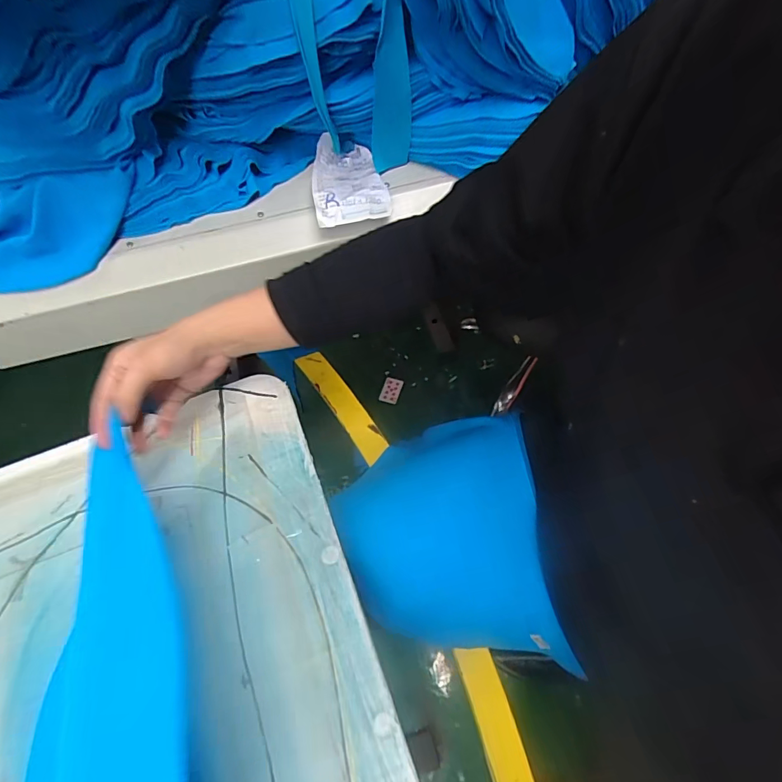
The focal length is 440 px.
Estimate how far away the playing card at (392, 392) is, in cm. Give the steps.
Opposite edges: (396, 378), (387, 403)
True size ≈ 8.9 cm
Apparent size = sqrt((396 - 387)^2 + (403 - 378)^2) = 27 px
Depth = focal length * true size / apparent size = 440 * 8.9 / 27 = 145.0 cm
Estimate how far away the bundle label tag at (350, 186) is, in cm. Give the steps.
Opposite edges: (326, 133), (326, 228)
True size ≈ 10.0 cm
Apparent size = 228 - 133 = 95 px
Depth = focal length * true size / apparent size = 440 * 10.0 / 95 = 46.3 cm
